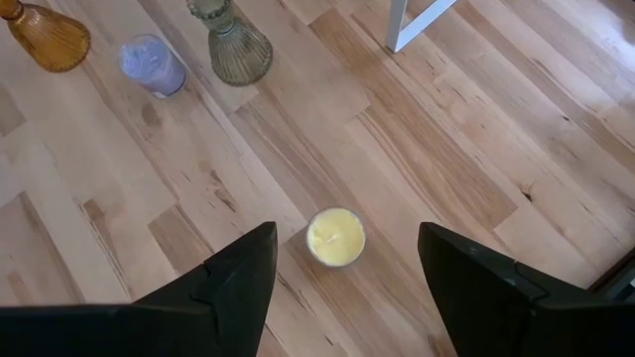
**gripper aperture needed for the yellow holder at x=336, y=237? Spell it out.**
Five centimetres

**distance camera the yellow holder at x=336, y=237
Spell it out.**
Twenty-eight centimetres

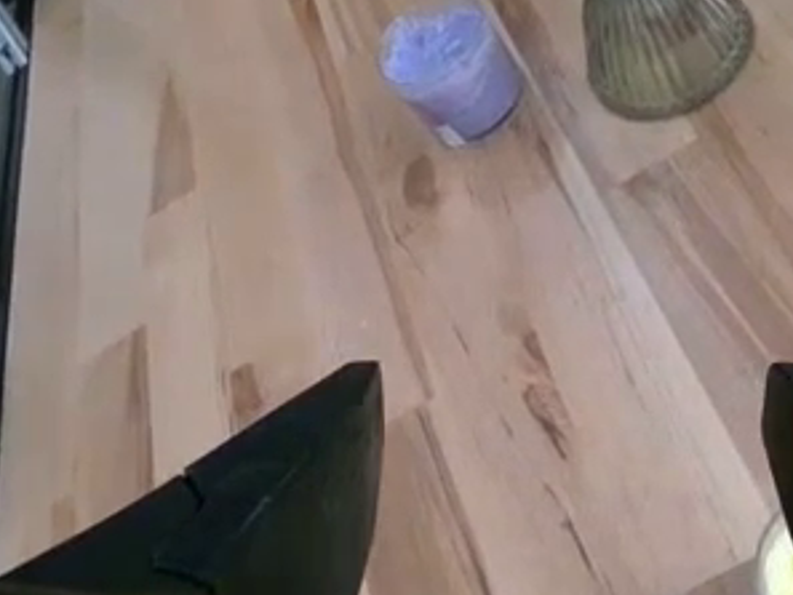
**gripper aperture needed for the purple holder at x=452, y=76? Spell it out.**
Five centimetres

**distance camera the purple holder at x=452, y=76
Spell it out.**
Thirty-five centimetres

